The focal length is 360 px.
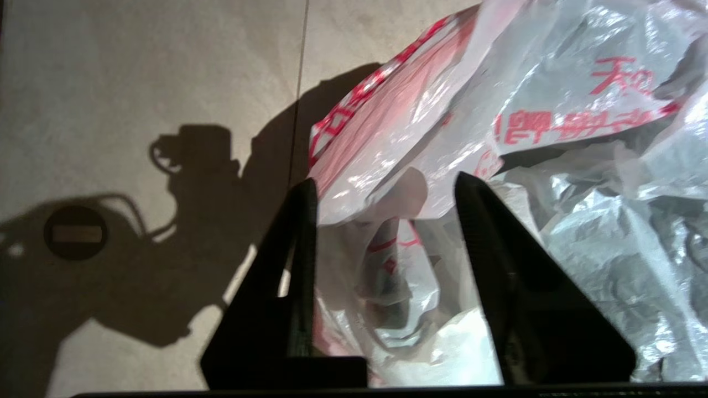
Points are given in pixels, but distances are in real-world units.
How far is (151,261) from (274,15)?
0.334 metres

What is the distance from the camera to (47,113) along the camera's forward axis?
394 mm

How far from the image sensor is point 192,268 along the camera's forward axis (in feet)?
1.420

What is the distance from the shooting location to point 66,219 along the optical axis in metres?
0.400

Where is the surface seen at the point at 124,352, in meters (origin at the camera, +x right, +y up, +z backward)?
(-0.269, -0.174, -0.416)

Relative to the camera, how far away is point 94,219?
1.334ft

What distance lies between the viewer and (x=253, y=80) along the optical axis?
1.452 feet

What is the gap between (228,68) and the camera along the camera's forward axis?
43.5 centimetres

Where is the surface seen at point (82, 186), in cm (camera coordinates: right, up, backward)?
(-31.0, 2.0, -40.4)

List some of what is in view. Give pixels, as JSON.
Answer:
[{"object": "full trash bag", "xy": [498, 165]}]

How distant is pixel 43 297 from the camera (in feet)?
1.291

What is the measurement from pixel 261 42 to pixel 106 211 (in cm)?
27.2

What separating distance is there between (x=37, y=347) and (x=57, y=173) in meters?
0.194

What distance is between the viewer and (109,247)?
1.346 ft

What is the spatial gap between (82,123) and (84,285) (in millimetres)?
184
